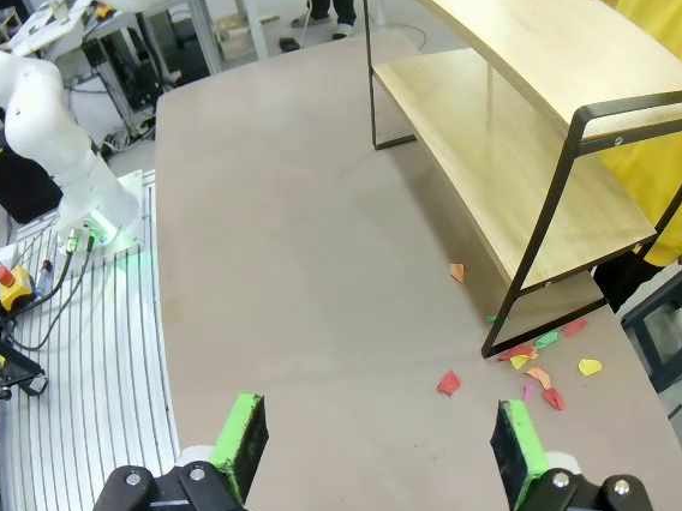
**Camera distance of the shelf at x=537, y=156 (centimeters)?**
46.2 cm

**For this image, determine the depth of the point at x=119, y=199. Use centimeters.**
85.2 cm

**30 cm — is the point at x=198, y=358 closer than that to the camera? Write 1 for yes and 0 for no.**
0

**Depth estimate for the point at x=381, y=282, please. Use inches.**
22.8 in

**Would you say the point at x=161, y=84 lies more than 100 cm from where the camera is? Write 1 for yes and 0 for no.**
1

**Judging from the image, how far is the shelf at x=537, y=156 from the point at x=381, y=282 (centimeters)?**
26.0 cm

